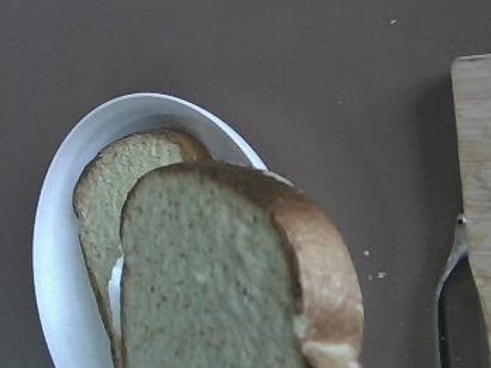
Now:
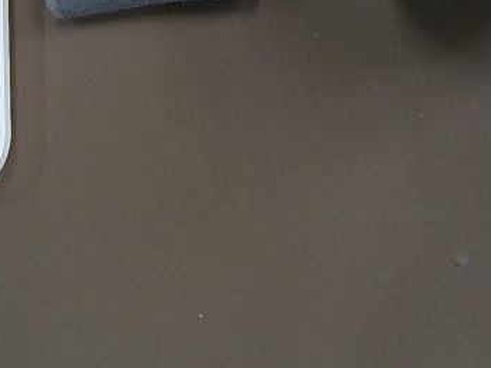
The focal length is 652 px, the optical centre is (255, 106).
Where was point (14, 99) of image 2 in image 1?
out of view
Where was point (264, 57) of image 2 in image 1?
out of view
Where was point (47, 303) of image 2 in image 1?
out of view
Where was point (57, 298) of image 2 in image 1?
out of view
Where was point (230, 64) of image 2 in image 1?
out of view
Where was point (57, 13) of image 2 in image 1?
out of view
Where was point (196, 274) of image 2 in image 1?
out of view
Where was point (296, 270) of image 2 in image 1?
out of view
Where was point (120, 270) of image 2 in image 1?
out of view
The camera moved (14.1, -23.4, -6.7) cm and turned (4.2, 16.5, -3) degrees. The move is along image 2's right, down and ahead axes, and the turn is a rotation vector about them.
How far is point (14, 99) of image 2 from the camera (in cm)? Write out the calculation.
Same point in image 1: out of view, so can't triangulate
Depth ≈ 37.9 cm
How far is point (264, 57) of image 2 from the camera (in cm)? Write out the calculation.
Same point in image 1: out of view, so can't triangulate
Depth ≈ 33.0 cm
